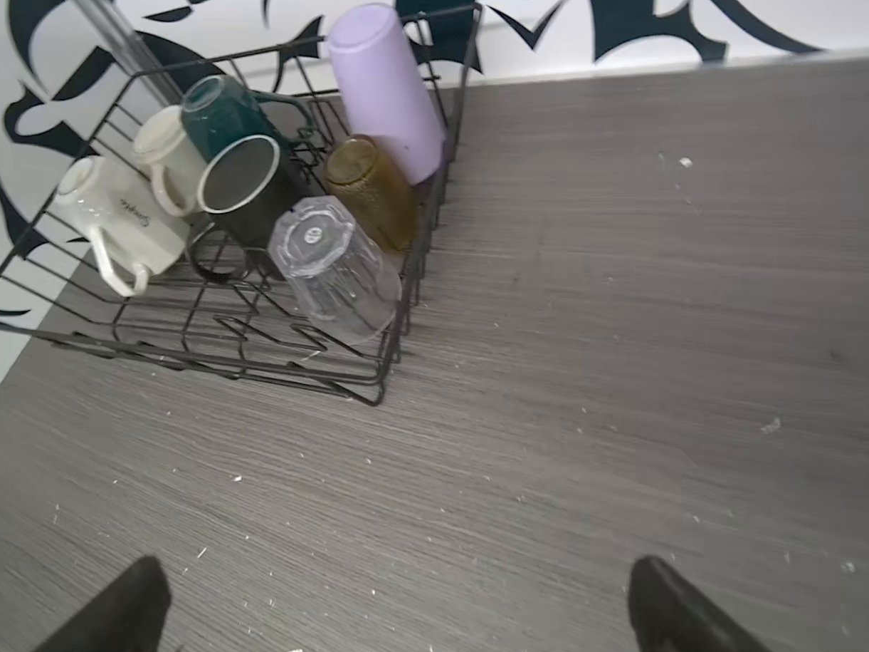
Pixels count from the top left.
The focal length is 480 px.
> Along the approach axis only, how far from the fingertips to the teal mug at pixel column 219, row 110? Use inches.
15.9 inches.
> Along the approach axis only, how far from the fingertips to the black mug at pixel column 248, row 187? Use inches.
12.5 inches.
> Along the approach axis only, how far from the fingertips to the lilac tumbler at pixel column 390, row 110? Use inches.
14.5 inches.
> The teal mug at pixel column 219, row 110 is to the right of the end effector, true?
No.
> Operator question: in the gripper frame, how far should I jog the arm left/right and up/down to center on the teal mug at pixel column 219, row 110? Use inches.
Left 7.0 inches, up 1.6 inches.
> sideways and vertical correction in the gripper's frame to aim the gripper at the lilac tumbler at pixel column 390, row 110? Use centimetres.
Left 2.1 centimetres, up 4.5 centimetres.
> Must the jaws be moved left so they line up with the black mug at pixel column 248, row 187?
Yes.
